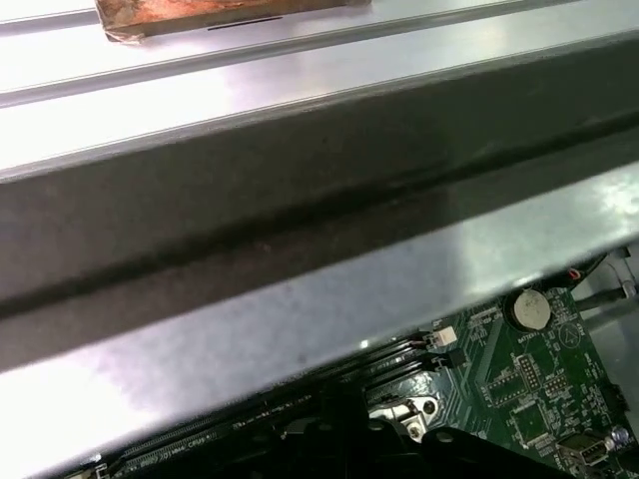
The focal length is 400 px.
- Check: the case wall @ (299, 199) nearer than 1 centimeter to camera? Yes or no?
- no
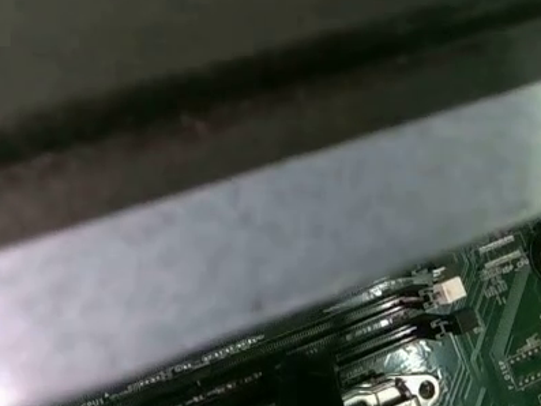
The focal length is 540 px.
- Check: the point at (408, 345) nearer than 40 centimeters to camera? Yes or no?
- yes
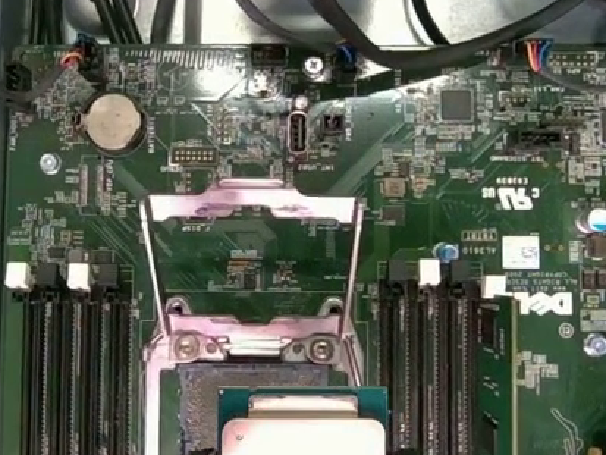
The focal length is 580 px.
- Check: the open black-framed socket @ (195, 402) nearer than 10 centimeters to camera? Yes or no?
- no
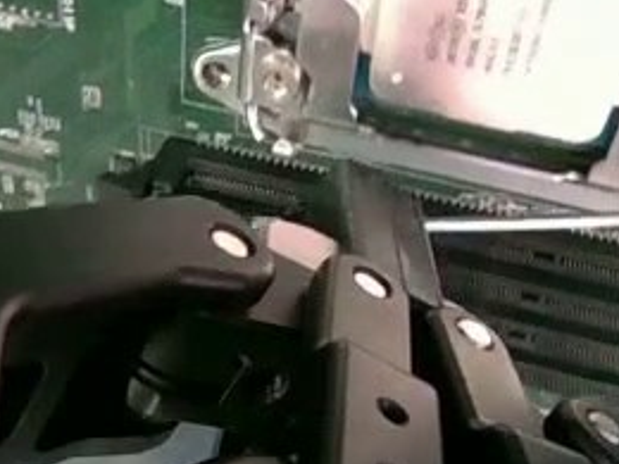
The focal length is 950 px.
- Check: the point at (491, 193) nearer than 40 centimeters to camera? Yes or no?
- yes
